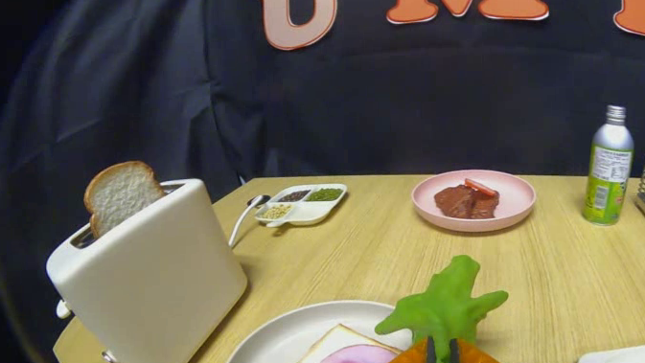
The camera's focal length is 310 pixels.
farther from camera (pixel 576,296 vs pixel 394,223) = pixel 394,223
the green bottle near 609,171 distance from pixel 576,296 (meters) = 0.222
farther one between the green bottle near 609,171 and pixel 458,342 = green bottle near 609,171
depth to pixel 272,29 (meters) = 0.893
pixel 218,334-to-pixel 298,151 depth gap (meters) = 0.718
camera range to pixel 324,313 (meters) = 0.281
